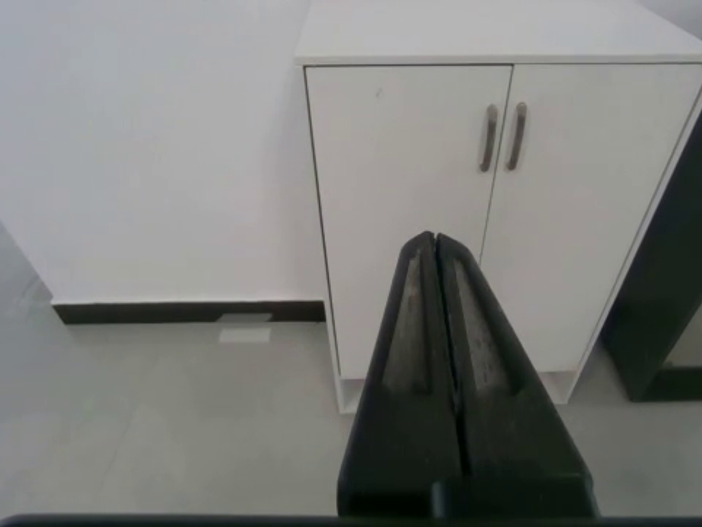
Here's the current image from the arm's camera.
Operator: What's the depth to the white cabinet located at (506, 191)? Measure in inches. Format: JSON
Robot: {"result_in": 29.3}
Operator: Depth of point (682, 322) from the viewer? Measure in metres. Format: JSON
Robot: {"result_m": 0.949}
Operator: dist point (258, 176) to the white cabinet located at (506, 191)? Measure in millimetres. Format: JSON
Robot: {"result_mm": 590}
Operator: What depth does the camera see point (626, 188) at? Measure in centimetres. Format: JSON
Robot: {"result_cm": 74.0}
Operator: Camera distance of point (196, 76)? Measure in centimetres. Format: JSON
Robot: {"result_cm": 95.9}
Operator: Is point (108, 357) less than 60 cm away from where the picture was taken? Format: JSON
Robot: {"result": false}
